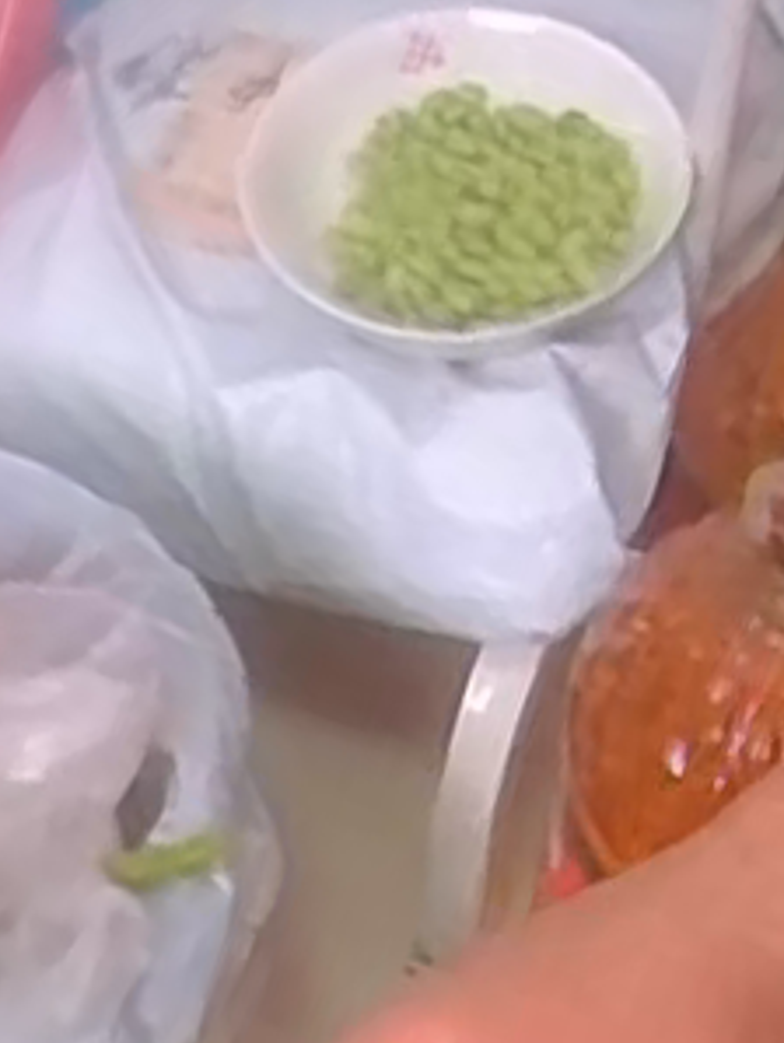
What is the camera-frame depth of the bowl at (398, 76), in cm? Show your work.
Edge pixels: (233, 179), (692, 179)
Actual size across the view ≈ 18.5 cm
Size in the image = 692 − 233 = 459 px
Focal length ≈ 1970 px
Depth = focal length × actual size ÷ size in the image = 1970 × 18.5 ÷ 459 = 79.4 cm
